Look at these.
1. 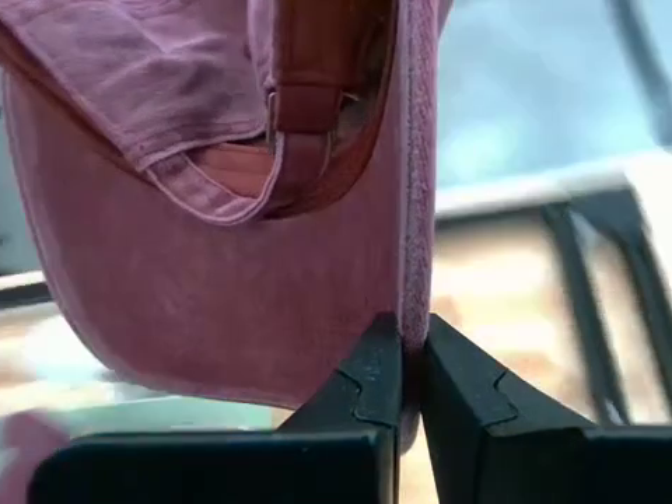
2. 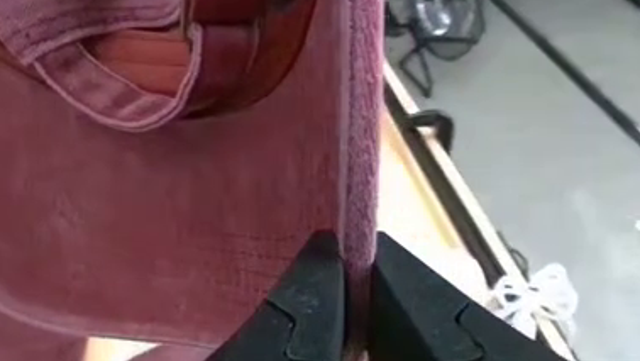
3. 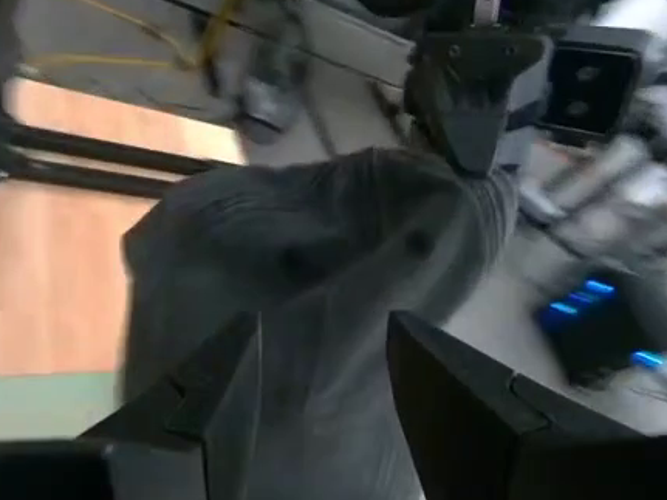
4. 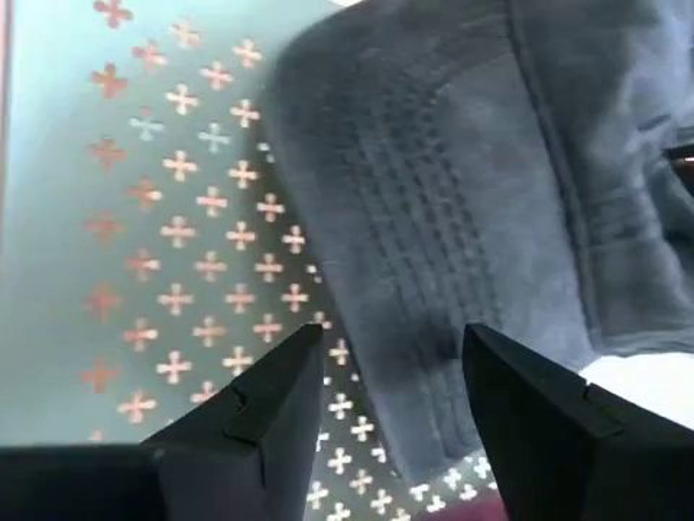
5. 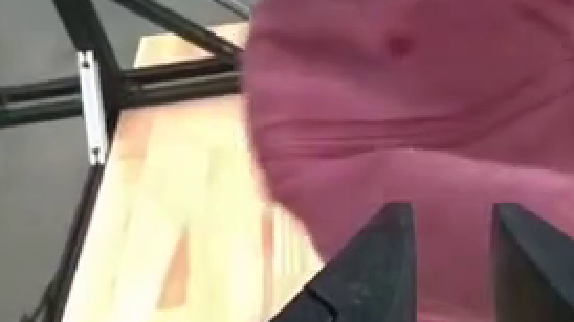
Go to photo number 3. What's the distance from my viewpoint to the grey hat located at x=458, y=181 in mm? 201 mm
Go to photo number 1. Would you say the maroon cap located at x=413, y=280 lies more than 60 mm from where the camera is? Yes
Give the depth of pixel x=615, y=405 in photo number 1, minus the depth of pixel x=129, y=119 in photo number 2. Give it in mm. 186 mm
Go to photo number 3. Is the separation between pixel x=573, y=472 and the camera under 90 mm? Yes
